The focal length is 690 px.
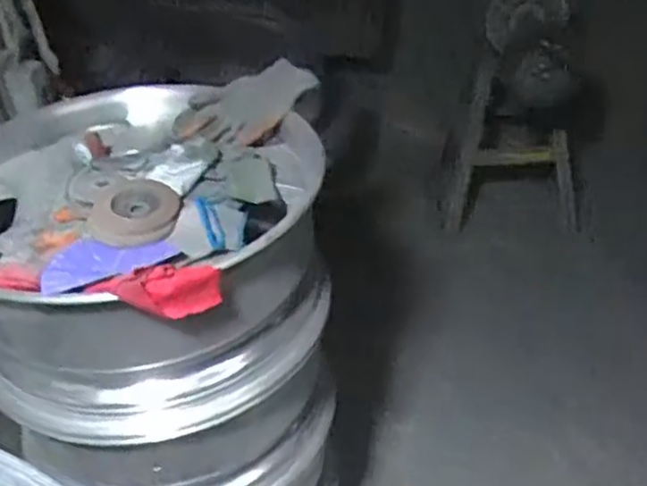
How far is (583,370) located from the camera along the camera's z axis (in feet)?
6.682

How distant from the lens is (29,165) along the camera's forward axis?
93.3cm

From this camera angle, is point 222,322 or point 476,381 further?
point 476,381

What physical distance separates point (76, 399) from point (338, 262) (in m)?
1.121

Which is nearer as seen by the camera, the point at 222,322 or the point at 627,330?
the point at 222,322

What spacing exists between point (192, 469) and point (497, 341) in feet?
4.193

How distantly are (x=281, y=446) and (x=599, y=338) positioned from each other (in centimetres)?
134.5

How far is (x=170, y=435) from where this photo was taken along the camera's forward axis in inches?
32.97

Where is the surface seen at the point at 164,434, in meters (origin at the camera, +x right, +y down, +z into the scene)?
(-0.192, 0.232, 0.838)

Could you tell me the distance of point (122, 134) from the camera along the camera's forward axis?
3.301 feet

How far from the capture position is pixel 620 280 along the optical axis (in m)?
1.933

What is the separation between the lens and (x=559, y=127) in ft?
5.925

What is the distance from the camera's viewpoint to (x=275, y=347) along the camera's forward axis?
0.908m

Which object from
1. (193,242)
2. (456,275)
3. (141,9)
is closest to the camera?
(193,242)

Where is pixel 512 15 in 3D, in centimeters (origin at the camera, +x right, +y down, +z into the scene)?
(42.8, -51.5, 157.0)

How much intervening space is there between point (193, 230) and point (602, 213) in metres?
1.418

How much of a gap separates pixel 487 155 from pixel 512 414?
778mm

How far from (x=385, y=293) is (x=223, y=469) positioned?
1.061 m

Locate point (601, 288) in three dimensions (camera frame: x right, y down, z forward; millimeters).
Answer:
(783, 127, 1951)

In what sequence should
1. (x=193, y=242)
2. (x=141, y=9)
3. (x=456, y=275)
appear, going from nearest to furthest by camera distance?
(x=193, y=242) < (x=141, y=9) < (x=456, y=275)

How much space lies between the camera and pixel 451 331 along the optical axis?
77.36 inches

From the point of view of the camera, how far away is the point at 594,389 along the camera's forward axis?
2067 millimetres

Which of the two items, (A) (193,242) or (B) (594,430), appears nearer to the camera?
(A) (193,242)
